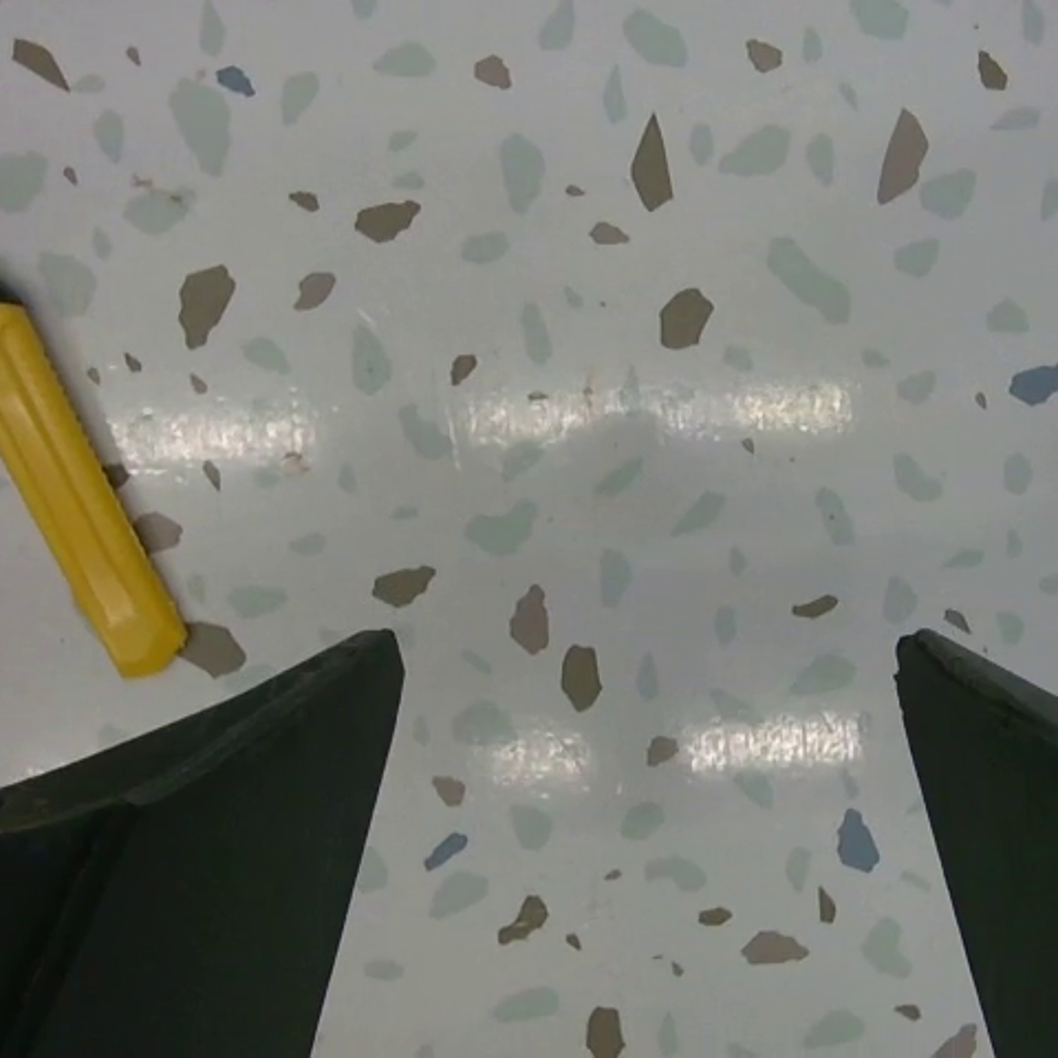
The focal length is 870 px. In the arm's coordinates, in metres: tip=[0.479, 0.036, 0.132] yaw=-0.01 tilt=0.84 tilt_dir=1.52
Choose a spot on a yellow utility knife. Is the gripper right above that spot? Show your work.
Yellow utility knife: pixel (62, 474)
Where the gripper would land: (632, 586)
Offset right in the picture ≈ -0.161 m
Offset up in the picture ≈ 0.033 m
Picture right, in the arm's axes = (cos(yaw), sin(yaw)) = (cos(-0.01), sin(-0.01)) = (1.000, -0.010)
Picture up, in the arm's axes = (-sin(yaw), cos(yaw)) = (0.010, 1.000)
Move = offset right × picture right + offset up × picture up = -0.161 × (1.000, -0.010) + 0.033 × (0.010, 1.000) = (-0.161, 0.035) m
Target = tip + move = (0.479, 0.036) + (-0.161, 0.035) = (0.318, 0.071) m
Distance to move = √((-0.161)² + 0.035²) = 0.165 m
Lined up (within 0.02 m)? 0.165 ≥ 0.02, so no
